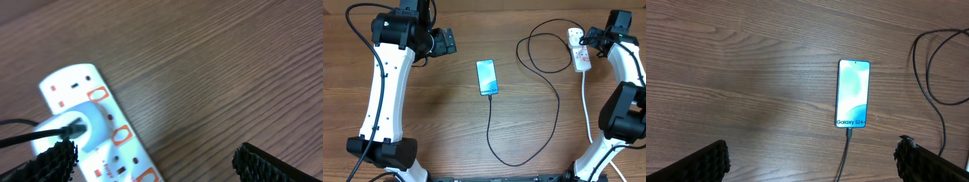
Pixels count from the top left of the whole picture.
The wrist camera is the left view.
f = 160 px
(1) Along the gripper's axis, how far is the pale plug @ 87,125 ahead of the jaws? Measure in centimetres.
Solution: Roughly 4.6 centimetres ahead of the tips.
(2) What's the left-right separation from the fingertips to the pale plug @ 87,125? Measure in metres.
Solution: Estimate: 0.065 metres to the left.
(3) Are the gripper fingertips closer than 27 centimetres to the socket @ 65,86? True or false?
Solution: True
